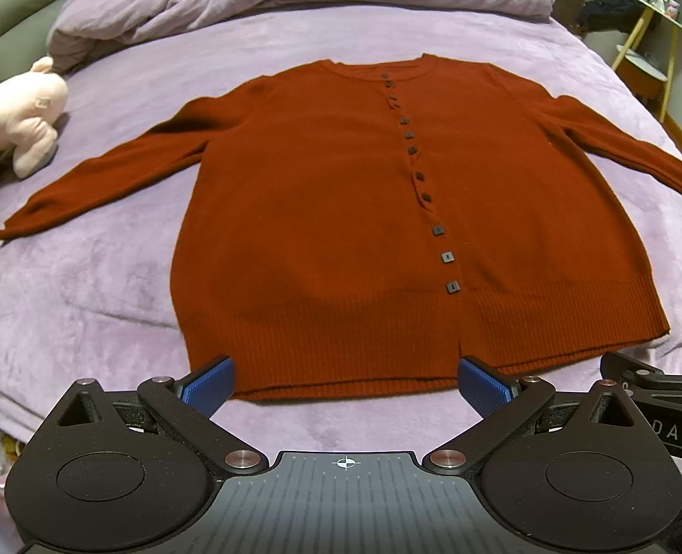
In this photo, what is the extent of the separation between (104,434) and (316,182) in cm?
32.0

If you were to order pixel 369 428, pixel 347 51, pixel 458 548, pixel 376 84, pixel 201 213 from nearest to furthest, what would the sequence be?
pixel 458 548 < pixel 369 428 < pixel 201 213 < pixel 376 84 < pixel 347 51

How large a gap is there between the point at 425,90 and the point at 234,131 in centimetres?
27.8

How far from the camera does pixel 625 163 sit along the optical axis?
0.34 metres

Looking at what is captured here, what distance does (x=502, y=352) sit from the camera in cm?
25.0

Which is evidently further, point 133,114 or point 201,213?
point 133,114

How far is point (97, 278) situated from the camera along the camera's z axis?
0.31 meters

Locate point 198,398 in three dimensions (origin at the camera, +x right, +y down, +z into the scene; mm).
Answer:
(-45, 38, 97)

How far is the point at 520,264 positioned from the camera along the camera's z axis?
0.28 metres

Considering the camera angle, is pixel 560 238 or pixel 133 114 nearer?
pixel 560 238

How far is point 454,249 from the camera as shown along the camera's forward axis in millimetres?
297

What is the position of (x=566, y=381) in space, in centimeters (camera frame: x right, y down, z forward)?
(18.6, 8.8, 23.2)

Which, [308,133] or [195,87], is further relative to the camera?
[195,87]

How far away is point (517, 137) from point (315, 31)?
496 millimetres

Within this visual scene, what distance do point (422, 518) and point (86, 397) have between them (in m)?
0.09

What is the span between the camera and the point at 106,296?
300 mm

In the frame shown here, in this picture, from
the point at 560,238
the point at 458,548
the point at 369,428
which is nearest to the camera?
the point at 458,548

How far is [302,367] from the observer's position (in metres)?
0.26

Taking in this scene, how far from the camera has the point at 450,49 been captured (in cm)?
51.8

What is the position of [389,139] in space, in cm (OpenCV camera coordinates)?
(5.7, -16.2, 38.1)

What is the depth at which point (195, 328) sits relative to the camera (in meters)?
0.28

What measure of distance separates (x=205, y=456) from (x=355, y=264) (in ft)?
0.80

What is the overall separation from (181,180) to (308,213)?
7.06 inches
